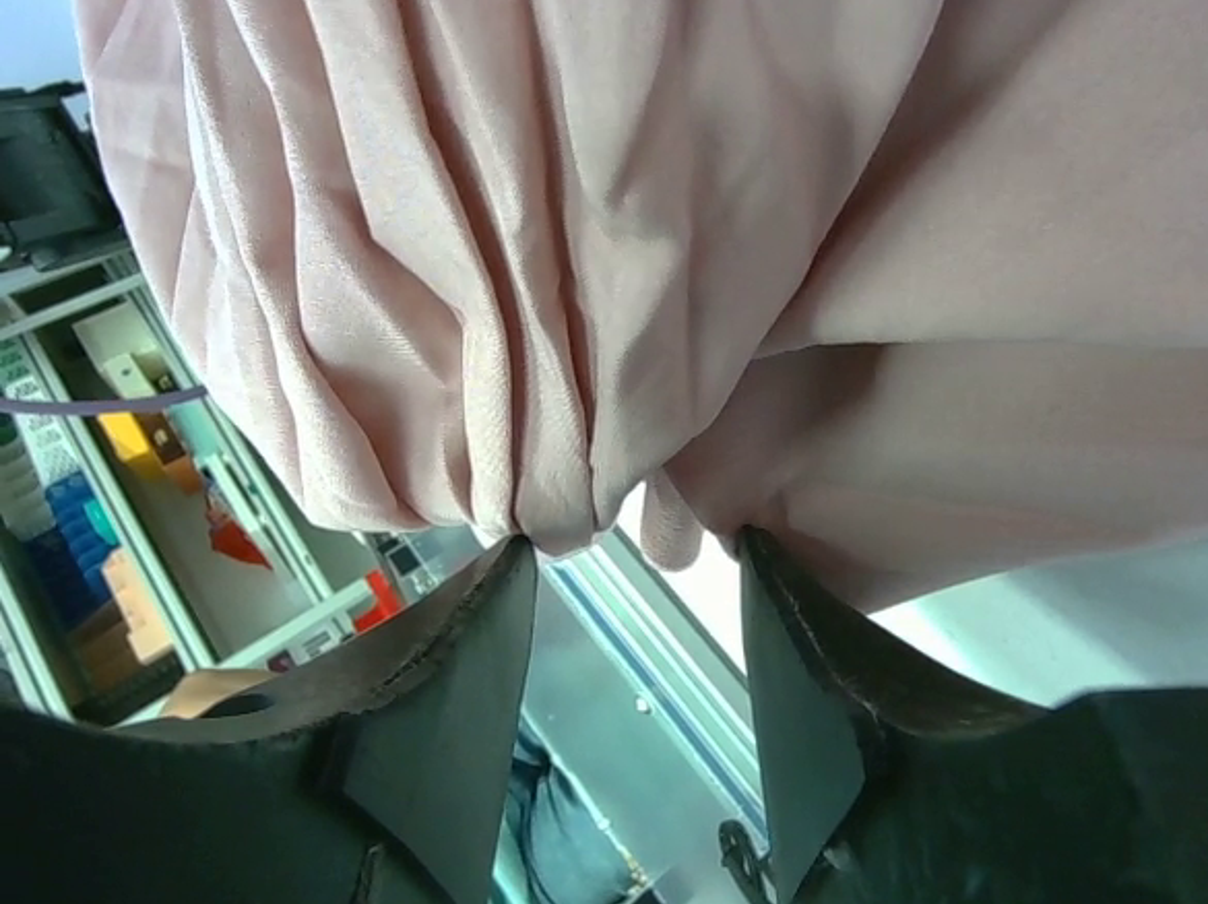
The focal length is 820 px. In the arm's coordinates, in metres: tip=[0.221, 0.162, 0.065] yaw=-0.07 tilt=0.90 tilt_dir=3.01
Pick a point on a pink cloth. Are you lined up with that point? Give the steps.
Pink cloth: at (905, 252)
Spot straight below the gripper: (667, 528)
Gap right in the image: about 0.027 m
Gap up in the image: about 0.068 m
Image right, in the arm's axes = (cos(yaw), sin(yaw)) = (cos(-0.07), sin(-0.07)) = (0.998, -0.070)
Image up, in the arm's axes = (-sin(yaw), cos(yaw)) = (0.070, 0.998)
Move = gap right * image right + gap up * image up = 0.027 * (0.998, -0.070) + 0.068 * (0.070, 0.998) = (0.032, 0.066) m
Goal = tip + move = (0.221, 0.162) + (0.032, 0.066) = (0.253, 0.228) m
Distance to move = sqrt(0.032^2 + 0.066^2) = 0.073 m
Lined up (within 0.02 m)? 0.073 >= 0.02, so no
